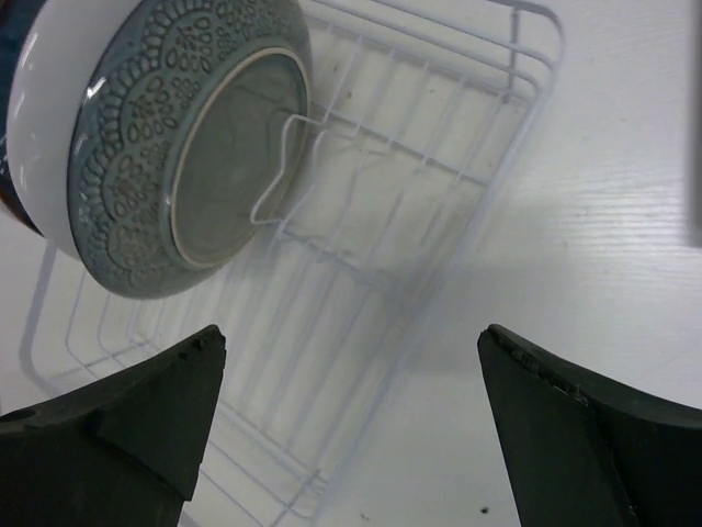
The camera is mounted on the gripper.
[INFO] greater camera distance (point (236, 347), point (23, 219)): point (236, 347)
[INFO] point-to-point distance point (660, 166)–point (386, 280): 21 cm
[INFO] depth excess of point (97, 303) over point (172, 387): 40 cm
[INFO] depth reading for point (660, 166): 28 cm
[INFO] nearer of point (386, 280) and point (25, 23): point (25, 23)
